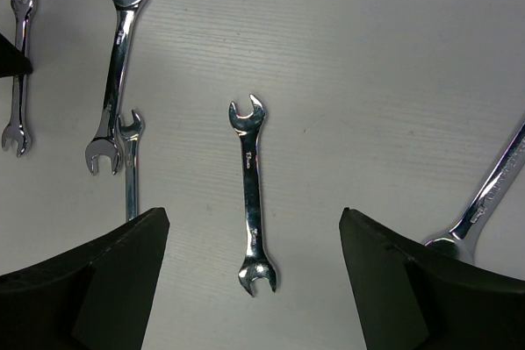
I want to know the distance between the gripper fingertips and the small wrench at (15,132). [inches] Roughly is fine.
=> That's about 11 inches.
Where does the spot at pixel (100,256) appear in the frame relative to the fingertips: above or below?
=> The spot at pixel (100,256) appears below the fingertips in the frame.
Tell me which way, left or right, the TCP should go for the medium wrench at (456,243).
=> It's right for the medium wrench at (456,243).
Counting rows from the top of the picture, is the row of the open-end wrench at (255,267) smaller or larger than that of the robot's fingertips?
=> The row number is larger for the open-end wrench at (255,267).
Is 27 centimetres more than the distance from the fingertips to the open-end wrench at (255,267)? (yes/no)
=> yes
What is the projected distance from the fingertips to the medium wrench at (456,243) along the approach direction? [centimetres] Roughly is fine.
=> 3 centimetres from the fingertips.
